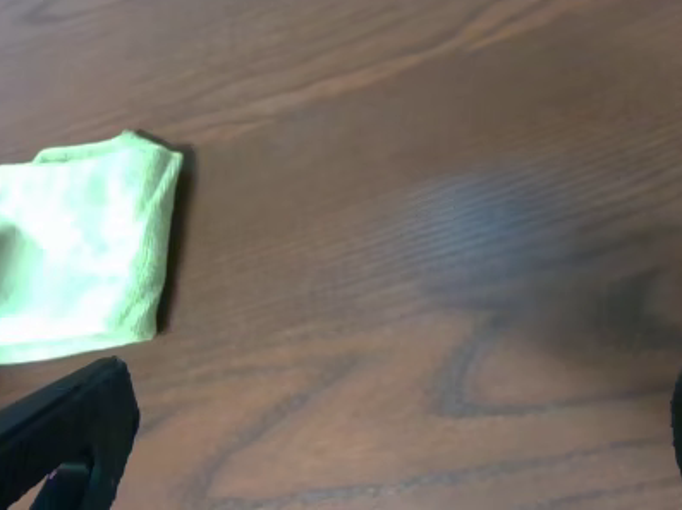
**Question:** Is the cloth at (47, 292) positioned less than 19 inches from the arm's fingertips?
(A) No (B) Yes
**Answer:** (B) Yes

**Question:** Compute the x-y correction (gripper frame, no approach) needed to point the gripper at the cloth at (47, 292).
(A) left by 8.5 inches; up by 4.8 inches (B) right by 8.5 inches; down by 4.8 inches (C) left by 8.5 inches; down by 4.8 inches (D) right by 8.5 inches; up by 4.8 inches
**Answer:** (C) left by 8.5 inches; down by 4.8 inches

